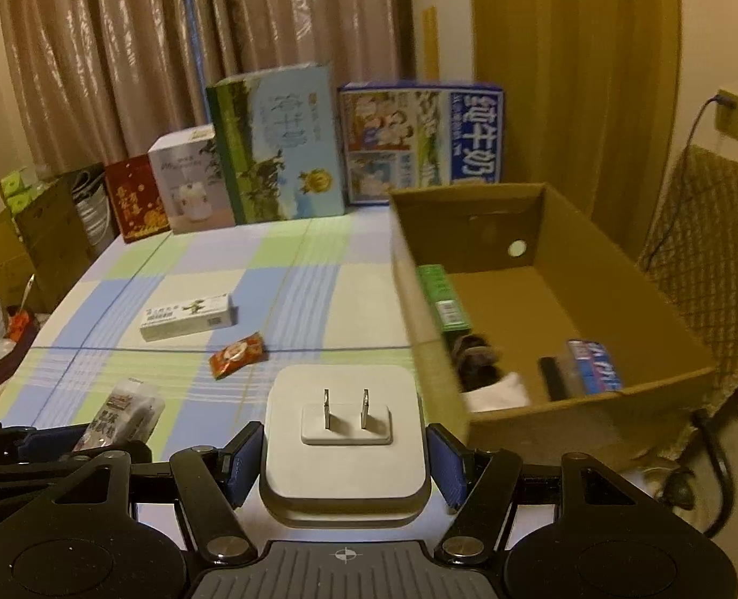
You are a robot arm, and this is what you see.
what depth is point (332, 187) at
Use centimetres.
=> Roughly 67.6 cm.
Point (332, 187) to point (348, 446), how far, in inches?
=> My estimate is 24.0 in.
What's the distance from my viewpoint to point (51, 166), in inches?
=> Approximately 57.5 in.
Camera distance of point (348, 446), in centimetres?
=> It's roughly 11.7 cm from the lens.
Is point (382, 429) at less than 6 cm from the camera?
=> no
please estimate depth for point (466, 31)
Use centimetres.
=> I'd estimate 64.4 cm.
